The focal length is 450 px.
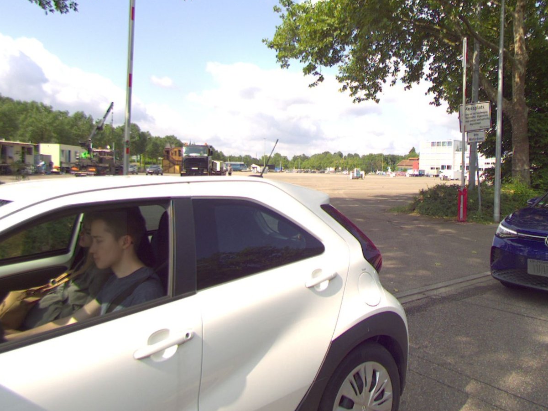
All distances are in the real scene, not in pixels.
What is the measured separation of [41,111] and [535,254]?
237 feet

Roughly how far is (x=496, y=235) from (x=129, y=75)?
5.75m

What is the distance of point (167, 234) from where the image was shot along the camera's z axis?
3.20 meters

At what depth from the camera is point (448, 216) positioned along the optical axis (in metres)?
13.5

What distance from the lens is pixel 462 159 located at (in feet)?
40.9

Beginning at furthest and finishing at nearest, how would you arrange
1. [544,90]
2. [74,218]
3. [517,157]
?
[544,90], [517,157], [74,218]

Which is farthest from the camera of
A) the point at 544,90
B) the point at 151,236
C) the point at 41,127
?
the point at 41,127

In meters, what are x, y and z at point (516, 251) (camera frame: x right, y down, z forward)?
(2.96, 0.54, 5.27)

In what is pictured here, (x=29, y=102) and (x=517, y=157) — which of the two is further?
(x=29, y=102)

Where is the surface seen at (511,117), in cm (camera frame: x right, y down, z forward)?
(906, -323, 1633)

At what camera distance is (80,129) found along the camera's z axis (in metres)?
75.9

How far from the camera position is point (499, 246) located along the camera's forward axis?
564cm

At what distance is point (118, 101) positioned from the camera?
712cm

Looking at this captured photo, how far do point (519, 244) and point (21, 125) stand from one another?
6968 centimetres

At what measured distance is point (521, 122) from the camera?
16.0 meters

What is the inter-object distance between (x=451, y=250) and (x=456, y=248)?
0.25 meters

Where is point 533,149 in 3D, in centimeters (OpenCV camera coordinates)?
(997, -205, 1644)

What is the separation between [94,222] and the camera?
1.98 m

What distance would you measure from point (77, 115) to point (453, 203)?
248 feet

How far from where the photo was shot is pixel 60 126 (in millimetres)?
66520

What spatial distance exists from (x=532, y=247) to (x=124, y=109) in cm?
605

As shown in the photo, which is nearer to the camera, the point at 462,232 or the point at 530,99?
the point at 462,232

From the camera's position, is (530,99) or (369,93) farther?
(369,93)
